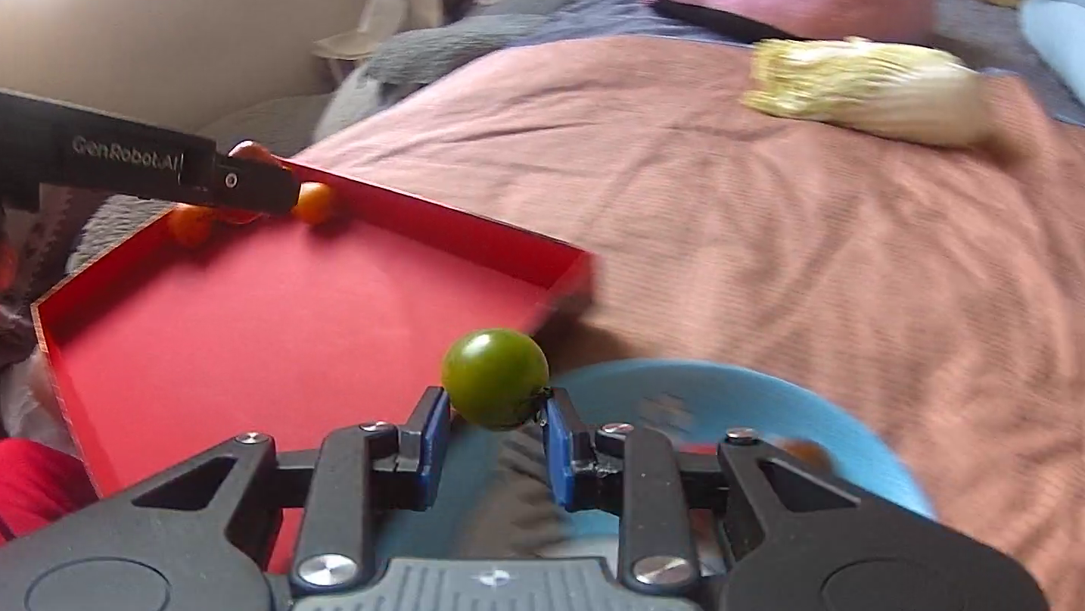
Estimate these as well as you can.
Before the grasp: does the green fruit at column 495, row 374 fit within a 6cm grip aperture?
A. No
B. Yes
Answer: B
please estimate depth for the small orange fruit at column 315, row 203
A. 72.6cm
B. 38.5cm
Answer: B
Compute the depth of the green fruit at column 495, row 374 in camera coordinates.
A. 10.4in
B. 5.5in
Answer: B
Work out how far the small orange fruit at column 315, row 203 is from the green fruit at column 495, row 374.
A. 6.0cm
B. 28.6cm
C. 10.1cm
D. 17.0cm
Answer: B
